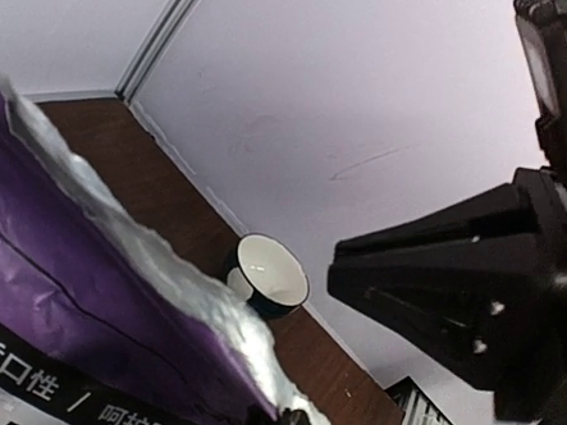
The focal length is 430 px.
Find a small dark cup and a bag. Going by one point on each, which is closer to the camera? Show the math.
Small dark cup: pixel (264, 289), depth ≈ 50.2 cm
Bag: pixel (50, 359), depth ≈ 8.6 cm
Depths: 8.6 < 50.2
Answer: bag
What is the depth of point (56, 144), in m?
0.077
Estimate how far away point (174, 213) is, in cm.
59.2
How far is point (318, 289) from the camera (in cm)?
68.7
